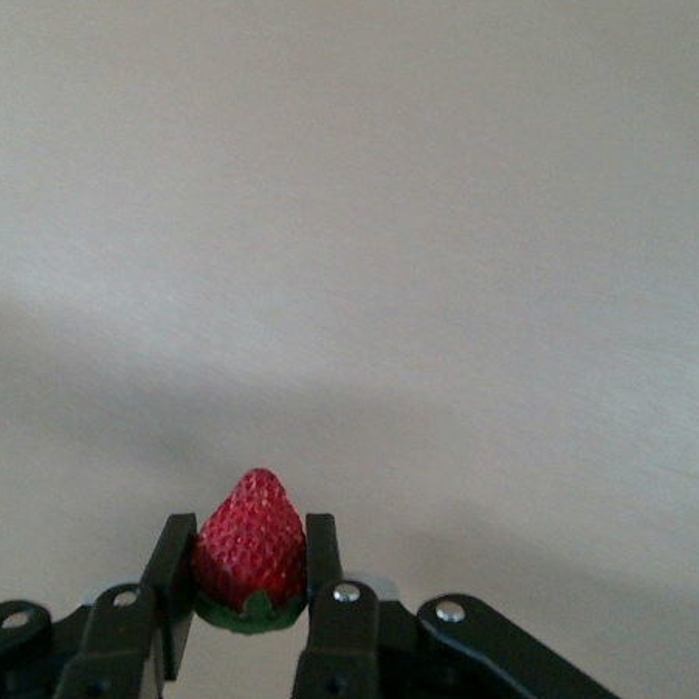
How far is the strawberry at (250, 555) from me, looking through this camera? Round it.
about 13 centimeters
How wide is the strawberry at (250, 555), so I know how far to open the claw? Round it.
about 3 centimeters
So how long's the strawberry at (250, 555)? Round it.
about 4 centimeters
